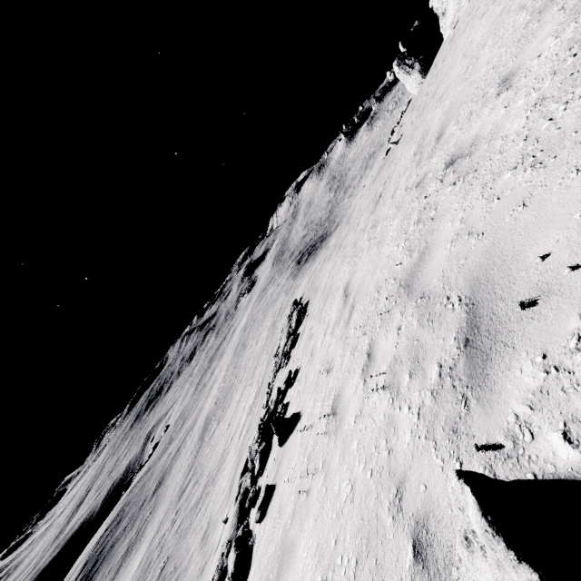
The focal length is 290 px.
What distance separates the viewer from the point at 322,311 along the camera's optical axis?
33.2 feet

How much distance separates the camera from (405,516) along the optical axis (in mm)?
2055

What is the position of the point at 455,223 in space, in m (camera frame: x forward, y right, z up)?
(3.26, 1.85, 0.75)

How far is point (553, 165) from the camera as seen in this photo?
2.15 metres

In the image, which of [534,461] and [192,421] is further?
[192,421]

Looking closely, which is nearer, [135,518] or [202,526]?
[202,526]

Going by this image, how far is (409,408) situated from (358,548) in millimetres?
1231

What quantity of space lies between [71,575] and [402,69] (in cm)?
8562

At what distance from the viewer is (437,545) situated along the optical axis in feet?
5.58

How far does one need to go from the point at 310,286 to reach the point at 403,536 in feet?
54.2

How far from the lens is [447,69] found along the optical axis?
399 inches

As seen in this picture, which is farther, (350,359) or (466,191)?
(350,359)

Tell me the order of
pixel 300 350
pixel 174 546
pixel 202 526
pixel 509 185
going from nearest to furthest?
1. pixel 509 185
2. pixel 300 350
3. pixel 202 526
4. pixel 174 546

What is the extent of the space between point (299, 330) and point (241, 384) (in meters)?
21.8

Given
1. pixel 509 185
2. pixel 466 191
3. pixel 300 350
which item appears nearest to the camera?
pixel 509 185

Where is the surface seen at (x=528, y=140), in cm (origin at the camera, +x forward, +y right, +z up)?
(265, 217, 137)

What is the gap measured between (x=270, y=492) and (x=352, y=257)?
672cm

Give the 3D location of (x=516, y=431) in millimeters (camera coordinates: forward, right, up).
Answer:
(1531, 1189, -744)

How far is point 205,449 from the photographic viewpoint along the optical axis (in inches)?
1266

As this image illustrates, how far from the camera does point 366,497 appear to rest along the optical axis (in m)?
2.64

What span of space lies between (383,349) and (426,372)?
1.12 metres

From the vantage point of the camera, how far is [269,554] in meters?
4.66

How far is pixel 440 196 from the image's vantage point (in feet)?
13.7
